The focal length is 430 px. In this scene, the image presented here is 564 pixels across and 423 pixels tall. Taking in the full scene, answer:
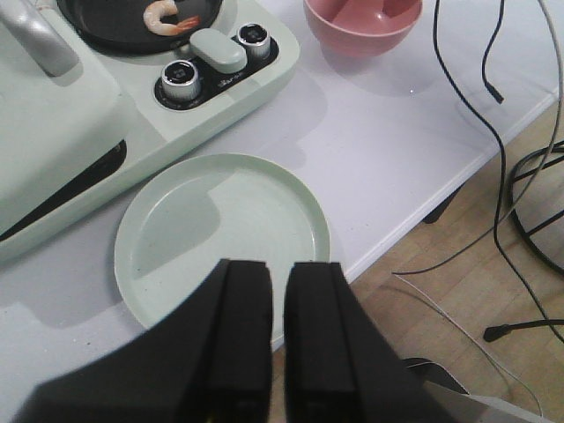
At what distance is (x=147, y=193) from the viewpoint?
0.390 m

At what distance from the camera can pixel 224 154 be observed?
411 mm

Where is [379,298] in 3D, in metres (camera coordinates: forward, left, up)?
(1.193, -0.266, -0.293)

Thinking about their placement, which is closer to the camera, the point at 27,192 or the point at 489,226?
the point at 27,192

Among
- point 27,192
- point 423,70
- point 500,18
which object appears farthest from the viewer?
point 500,18

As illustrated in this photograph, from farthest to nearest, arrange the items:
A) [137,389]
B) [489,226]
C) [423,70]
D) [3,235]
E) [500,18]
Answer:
[489,226], [500,18], [423,70], [3,235], [137,389]

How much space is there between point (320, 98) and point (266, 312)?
41.8cm

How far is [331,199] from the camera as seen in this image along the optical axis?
42.4cm

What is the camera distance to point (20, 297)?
0.359 metres

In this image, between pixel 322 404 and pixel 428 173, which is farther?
pixel 428 173

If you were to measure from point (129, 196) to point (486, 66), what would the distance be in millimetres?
437

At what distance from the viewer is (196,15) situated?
0.450m

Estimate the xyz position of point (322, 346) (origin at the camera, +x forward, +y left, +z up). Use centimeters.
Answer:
(7.8, -0.7, -2.8)

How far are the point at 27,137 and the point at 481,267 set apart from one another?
124.5cm

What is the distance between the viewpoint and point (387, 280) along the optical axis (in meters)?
1.220

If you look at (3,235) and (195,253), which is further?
(195,253)

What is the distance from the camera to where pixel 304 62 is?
51.0 cm

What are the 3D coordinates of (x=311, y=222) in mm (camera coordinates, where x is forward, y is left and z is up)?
(398, -27, -28)

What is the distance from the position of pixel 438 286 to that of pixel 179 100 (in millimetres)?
1047

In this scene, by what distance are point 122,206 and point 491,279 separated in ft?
3.758

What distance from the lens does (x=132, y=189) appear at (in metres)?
0.405

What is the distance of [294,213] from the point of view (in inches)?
15.94

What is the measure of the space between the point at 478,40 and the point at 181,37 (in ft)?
1.219
